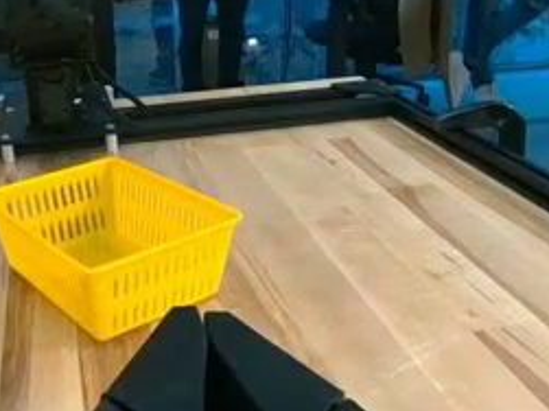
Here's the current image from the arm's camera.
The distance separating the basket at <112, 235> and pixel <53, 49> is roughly 9.8 in.
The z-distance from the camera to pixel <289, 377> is 3.2 in.
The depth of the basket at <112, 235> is 20.6 in.
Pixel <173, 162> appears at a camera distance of 26.6 in.
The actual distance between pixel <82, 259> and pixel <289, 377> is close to 17.1 in.
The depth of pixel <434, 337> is 16.4 in.
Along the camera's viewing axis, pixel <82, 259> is 19.3 in out.
